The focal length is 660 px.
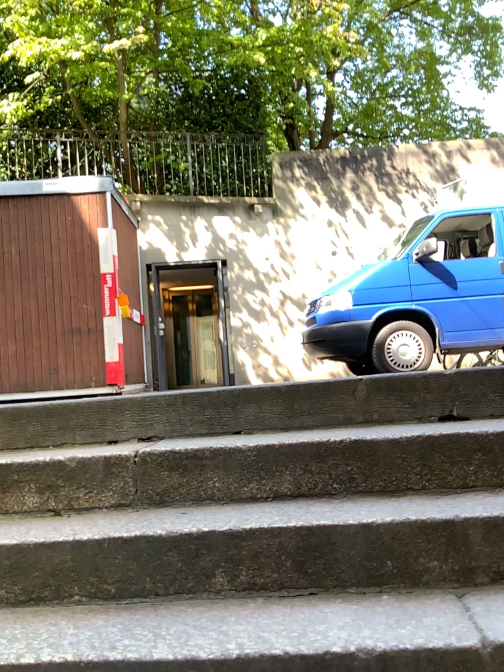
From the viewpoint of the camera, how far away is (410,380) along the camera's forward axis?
86.7 inches

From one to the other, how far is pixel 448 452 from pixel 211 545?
722 mm

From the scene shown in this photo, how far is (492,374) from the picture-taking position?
2.21 m

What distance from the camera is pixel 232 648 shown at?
1308mm

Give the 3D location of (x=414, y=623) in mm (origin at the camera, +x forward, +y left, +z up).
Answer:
(1337, -330, -586)

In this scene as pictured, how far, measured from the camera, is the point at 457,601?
143 centimetres

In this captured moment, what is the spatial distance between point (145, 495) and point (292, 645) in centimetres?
76

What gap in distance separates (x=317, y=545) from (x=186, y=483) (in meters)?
0.50

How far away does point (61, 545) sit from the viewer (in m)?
1.66

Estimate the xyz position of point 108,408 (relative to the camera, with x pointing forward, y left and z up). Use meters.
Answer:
(2.32, 0.50, -0.25)

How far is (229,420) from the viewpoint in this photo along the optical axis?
2244 mm

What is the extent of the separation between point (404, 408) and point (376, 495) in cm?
42

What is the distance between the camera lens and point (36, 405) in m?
2.38

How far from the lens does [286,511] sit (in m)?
1.72

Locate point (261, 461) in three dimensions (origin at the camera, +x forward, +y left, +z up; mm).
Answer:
(1912, -26, -363)

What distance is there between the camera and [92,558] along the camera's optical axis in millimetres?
1646
